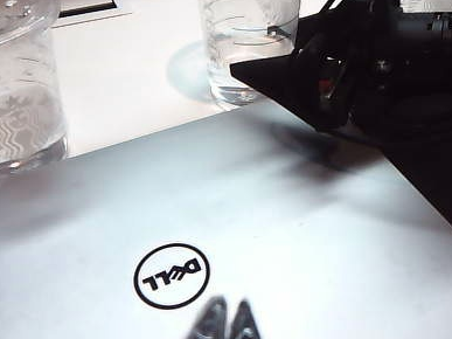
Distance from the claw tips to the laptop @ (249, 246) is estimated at 21.4 cm.
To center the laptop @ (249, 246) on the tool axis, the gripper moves 1.1 cm to the left and 13.8 cm down.
